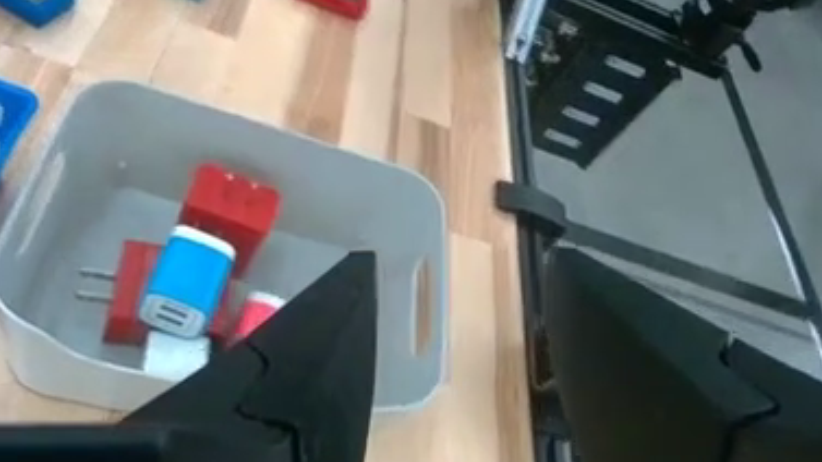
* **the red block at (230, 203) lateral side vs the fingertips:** Left.
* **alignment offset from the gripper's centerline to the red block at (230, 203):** Left by 10.1 cm; down by 9.0 cm.
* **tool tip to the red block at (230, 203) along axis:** 23.4 cm.
